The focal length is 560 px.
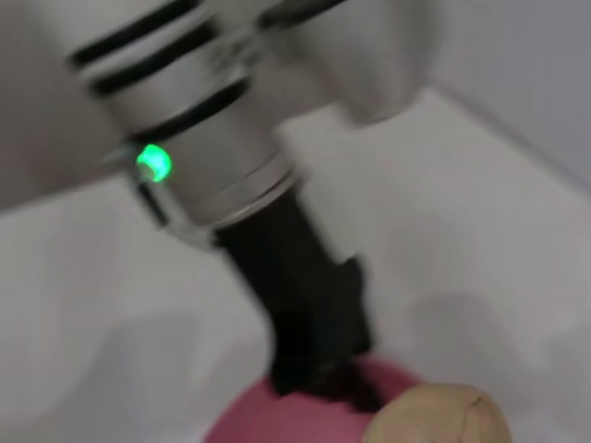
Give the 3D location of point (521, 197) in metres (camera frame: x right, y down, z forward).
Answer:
(0.199, -0.023, 0.512)

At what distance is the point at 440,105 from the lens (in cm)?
65.3

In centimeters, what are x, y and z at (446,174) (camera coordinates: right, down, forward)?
(14.3, -4.7, 55.3)

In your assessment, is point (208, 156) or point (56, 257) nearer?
point (208, 156)

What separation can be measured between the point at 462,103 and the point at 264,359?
368 mm

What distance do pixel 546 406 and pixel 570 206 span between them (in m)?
0.206

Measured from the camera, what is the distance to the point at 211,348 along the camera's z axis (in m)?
0.438

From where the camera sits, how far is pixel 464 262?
0.461 meters

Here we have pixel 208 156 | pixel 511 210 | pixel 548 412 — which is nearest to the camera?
pixel 208 156

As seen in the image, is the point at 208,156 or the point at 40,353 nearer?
the point at 208,156

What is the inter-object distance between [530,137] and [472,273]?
0.167 meters

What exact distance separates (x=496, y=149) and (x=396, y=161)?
0.329 ft

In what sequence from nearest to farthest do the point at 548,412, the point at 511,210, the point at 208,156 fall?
the point at 208,156 → the point at 548,412 → the point at 511,210

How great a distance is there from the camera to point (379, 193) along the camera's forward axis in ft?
1.801

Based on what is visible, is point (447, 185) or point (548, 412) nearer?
point (548, 412)

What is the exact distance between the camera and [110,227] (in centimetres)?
58.2

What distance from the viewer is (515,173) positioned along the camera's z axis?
1.770ft

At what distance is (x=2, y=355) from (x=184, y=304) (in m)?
0.155

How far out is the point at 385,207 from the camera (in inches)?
20.91

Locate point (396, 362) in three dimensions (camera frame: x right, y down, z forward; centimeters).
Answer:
(6.7, 9.9, 39.8)

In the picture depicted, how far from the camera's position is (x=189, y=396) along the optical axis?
0.407m

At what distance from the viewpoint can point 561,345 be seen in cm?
38.9
